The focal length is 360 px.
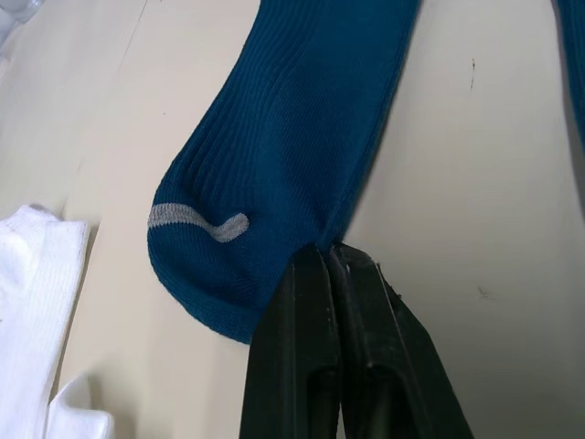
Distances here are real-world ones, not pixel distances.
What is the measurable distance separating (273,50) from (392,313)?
0.116m

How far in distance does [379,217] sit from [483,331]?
0.038m

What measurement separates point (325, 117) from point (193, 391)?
9.8cm

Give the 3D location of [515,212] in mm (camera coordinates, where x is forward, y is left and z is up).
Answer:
(84, -53, 1)

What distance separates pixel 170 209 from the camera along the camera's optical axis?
11.3 centimetres

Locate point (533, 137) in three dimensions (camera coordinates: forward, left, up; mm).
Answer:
(88, -61, 20)

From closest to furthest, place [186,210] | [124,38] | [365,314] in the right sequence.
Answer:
[365,314], [186,210], [124,38]

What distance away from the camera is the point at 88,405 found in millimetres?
138

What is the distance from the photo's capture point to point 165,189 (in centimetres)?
11.8

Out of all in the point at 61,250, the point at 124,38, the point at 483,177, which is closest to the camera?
the point at 483,177

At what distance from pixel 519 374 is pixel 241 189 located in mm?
90

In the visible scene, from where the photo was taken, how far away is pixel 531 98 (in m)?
0.092

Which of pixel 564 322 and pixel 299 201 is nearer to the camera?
pixel 564 322

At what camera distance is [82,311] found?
171 millimetres

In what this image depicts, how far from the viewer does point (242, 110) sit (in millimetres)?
136

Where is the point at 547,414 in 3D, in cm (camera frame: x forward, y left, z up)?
(6.7, -4.9, -3.7)

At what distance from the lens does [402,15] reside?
123 millimetres

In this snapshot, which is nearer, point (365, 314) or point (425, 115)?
point (365, 314)

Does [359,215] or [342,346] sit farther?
[359,215]

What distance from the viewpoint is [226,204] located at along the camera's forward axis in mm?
120

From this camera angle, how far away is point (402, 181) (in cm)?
10.1

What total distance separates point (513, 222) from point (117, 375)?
145 millimetres

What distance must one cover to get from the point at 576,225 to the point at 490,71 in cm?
5.0
